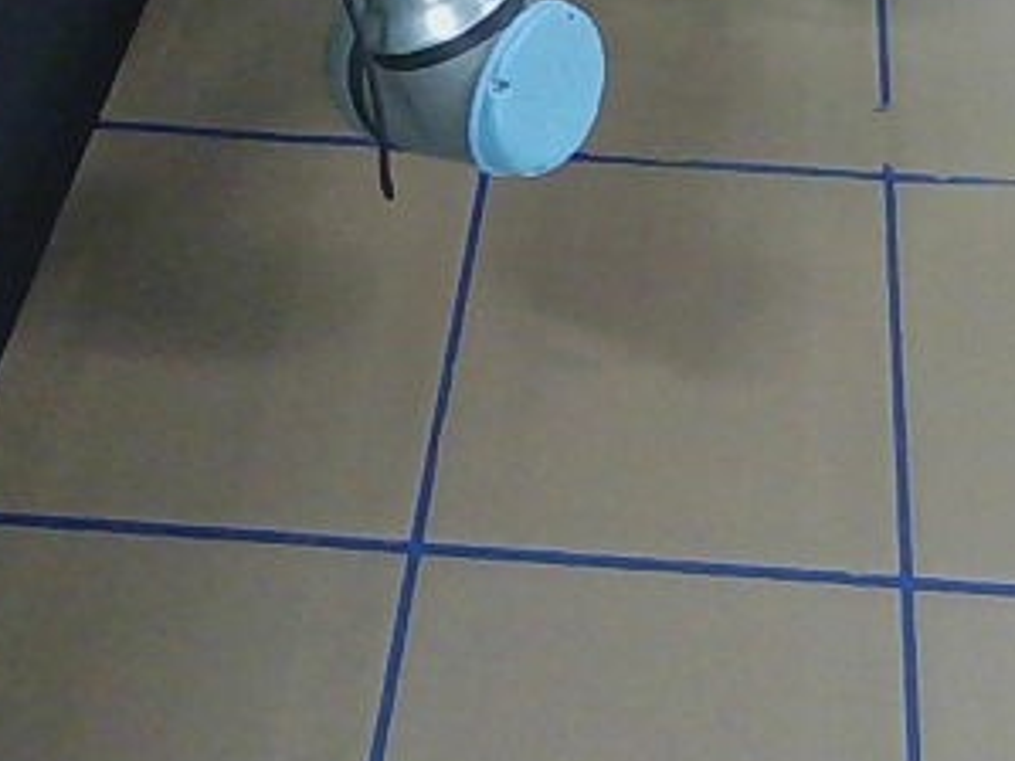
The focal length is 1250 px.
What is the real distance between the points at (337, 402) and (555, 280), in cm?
22.3
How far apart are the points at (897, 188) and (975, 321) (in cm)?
15.9
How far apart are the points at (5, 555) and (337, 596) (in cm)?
27.7
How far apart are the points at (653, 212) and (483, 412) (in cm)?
26.0
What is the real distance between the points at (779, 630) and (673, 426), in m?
0.191
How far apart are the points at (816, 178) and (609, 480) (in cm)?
37.2
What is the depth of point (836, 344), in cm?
112.8
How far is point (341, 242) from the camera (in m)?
1.192
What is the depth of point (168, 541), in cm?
102.8
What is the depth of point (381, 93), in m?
0.842
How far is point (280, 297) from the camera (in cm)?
115.9
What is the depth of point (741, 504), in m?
1.044
